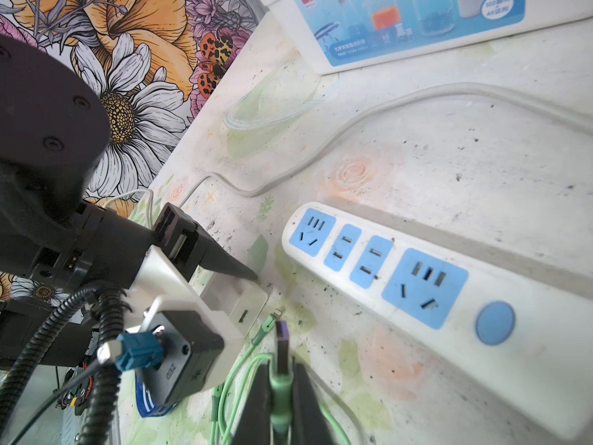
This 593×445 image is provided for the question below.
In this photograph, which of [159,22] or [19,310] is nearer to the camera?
[19,310]

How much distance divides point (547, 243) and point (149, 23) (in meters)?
0.754

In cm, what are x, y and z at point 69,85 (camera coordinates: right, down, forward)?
(-11.8, -6.6, 12.5)

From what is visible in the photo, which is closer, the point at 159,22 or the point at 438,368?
the point at 438,368

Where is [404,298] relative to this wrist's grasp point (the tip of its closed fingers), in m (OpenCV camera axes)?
(0.068, -0.012, 0.057)

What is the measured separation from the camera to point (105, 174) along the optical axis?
593 millimetres

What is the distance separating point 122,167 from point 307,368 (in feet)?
2.155

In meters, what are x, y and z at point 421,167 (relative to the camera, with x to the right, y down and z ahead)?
(0.102, -0.042, 0.214)

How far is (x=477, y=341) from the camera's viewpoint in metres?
0.124

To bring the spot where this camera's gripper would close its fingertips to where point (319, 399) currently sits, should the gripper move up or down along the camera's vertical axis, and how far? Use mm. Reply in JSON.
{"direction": "down", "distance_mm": 65}

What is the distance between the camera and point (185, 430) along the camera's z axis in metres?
0.228

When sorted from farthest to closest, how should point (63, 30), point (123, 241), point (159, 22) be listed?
point (159, 22) → point (63, 30) → point (123, 241)

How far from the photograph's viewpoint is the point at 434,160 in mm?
210

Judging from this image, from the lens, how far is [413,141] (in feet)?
0.750

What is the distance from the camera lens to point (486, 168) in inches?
7.29

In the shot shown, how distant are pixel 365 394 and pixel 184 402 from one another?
0.192 metres

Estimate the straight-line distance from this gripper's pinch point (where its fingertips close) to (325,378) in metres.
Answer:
0.105

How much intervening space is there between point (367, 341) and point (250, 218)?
19.4 cm

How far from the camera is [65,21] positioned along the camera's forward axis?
1.568 ft

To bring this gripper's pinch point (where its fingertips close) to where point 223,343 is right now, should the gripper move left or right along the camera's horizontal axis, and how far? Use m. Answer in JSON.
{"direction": "left", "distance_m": 0.032}

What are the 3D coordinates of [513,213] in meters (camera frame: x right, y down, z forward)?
(0.135, -0.005, 0.164)

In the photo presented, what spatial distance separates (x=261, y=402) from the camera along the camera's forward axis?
6.9 centimetres

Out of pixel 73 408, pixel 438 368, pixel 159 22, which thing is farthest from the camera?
pixel 159 22

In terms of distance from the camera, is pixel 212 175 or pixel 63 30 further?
pixel 63 30

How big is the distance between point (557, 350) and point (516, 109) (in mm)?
157

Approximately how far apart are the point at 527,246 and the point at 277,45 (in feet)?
1.728

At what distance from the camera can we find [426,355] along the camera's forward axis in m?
0.156
